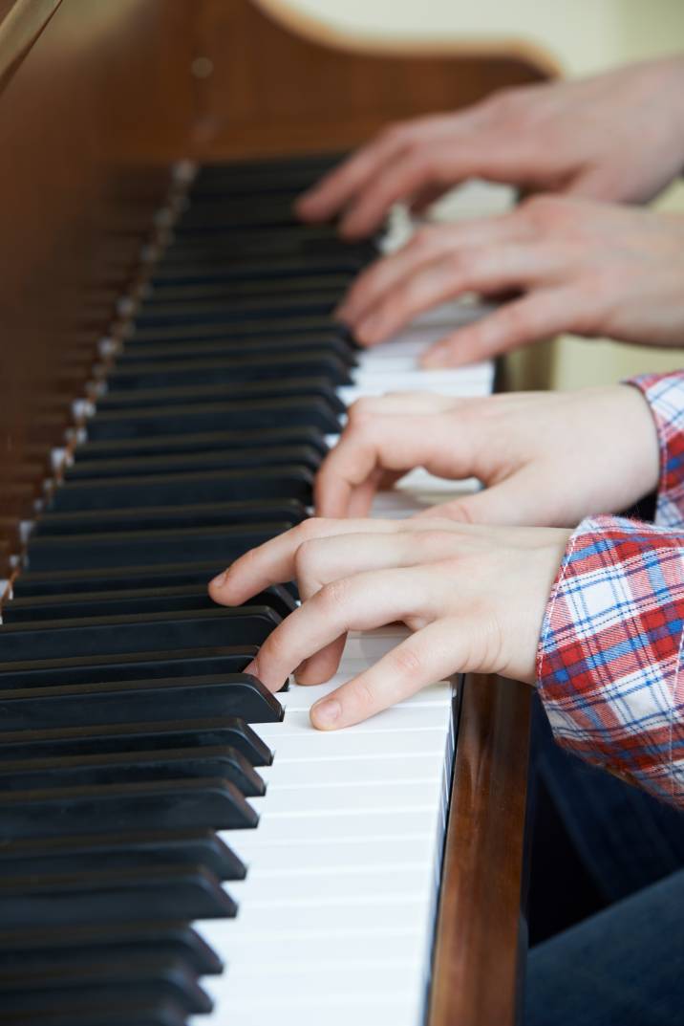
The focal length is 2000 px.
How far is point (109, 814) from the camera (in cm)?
51.4
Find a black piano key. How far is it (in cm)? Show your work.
Location: (139, 580)
Opposite edges: (16, 578), (291, 587)
Span in pixels = √((291 - 16)² + (587 - 578)²) = 275 px
Actual span ≈ 8.4 cm
Depth = focal length × actual span / span in pixels = 2000 × 8.4 / 275 = 61.1 cm
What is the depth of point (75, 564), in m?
0.627
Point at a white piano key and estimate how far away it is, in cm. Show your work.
Location: (335, 826)
Opposite edges: (223, 839), (436, 818)
Span in pixels = √((436 - 223)² + (839 - 818)²) = 214 px
Actual span ≈ 5.5 cm
Depth = focal length × actual span / span in pixels = 2000 × 5.5 / 214 = 51.4 cm
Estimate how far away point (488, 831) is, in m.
0.527
